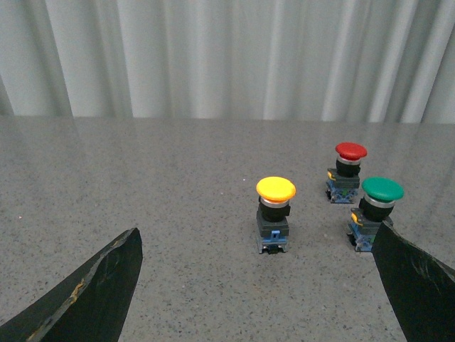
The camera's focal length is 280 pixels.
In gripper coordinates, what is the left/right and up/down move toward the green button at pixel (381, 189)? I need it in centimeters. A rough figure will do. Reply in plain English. Aligning the claw with the green button at pixel (381, 189) in the gripper's own frame takes 14 cm right and 8 cm down.
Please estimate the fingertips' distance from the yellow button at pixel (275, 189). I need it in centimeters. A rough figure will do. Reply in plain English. Roughly 18 cm.
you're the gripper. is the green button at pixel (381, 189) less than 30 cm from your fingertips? Yes
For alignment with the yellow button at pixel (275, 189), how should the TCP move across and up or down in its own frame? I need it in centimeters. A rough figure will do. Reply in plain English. Move the gripper 4 cm right and 8 cm down.
